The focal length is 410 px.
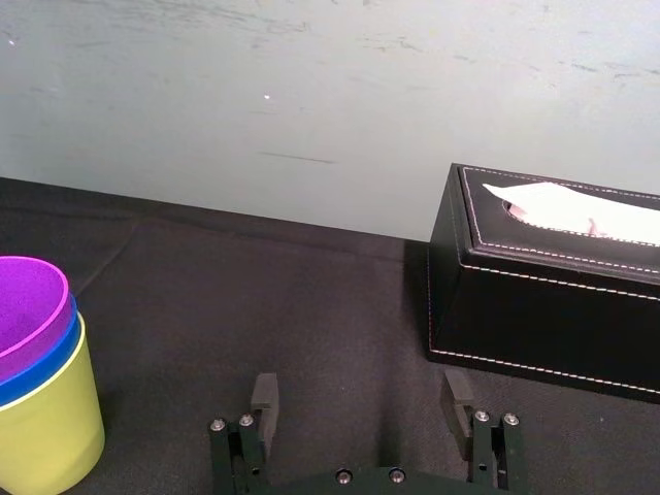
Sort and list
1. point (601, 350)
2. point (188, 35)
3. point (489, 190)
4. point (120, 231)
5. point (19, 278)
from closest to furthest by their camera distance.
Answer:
point (19, 278) → point (601, 350) → point (489, 190) → point (120, 231) → point (188, 35)

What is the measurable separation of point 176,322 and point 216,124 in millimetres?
436

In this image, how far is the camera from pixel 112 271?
32.5 cm

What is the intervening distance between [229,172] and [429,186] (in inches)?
13.01

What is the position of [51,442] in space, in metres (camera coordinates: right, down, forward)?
(-0.119, 0.079, 0.169)

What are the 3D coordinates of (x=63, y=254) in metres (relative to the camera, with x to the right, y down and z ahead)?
(-0.226, 0.000, 0.336)

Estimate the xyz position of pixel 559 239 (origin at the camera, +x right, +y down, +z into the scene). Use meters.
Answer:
(0.136, -0.009, 0.244)

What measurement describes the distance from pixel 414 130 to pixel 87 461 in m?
0.540

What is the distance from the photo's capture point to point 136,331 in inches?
10.99

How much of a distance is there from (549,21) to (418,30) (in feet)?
0.515

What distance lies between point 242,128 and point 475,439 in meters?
0.589

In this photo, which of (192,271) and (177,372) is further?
(192,271)

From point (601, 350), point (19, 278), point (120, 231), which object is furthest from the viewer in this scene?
point (120, 231)

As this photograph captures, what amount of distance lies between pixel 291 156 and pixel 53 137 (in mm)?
425

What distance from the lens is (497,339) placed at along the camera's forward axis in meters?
0.260

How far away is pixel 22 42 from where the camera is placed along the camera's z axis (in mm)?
612

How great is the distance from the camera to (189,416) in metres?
0.233

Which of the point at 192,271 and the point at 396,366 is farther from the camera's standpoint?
the point at 192,271

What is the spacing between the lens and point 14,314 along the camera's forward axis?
0.598ft

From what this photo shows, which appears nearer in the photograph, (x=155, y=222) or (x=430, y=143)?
(x=155, y=222)

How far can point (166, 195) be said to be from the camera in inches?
28.78

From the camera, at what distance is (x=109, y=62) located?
1.991ft

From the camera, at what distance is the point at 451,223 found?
27.6cm
